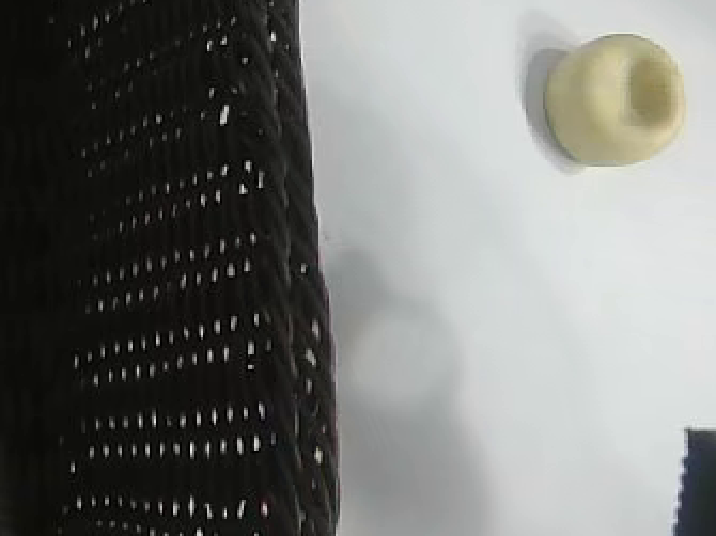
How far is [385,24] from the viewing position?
1.584 ft

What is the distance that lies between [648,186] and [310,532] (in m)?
0.350

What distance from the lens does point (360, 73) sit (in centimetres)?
46.7

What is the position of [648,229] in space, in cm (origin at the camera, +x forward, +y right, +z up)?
(55.3, 14.5, 1.9)

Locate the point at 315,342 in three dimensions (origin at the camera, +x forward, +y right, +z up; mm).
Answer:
(284, -11, -19)

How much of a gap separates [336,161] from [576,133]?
12.4 centimetres

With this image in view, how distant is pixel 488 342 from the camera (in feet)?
1.547

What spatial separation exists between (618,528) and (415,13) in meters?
0.245

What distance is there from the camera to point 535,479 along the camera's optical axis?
467mm

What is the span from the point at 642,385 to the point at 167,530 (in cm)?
28.5

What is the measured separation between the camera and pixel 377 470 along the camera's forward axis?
420mm

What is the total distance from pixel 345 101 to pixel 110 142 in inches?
5.32

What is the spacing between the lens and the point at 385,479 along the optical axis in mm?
421

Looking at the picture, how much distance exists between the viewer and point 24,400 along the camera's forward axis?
33.7 centimetres

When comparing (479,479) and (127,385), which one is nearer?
(127,385)

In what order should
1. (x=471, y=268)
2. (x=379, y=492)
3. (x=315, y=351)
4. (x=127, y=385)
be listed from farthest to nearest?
(x=471, y=268), (x=379, y=492), (x=127, y=385), (x=315, y=351)

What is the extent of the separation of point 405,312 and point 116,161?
149 millimetres

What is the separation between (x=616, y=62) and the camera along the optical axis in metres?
0.499

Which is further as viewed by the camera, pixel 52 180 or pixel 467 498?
pixel 467 498

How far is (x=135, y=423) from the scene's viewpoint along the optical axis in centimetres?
32.2

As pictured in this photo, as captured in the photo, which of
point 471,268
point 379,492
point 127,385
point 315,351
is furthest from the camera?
point 471,268

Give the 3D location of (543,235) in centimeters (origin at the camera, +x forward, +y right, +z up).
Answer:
(50.8, 8.5, 1.5)

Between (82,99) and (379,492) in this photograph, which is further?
(379,492)
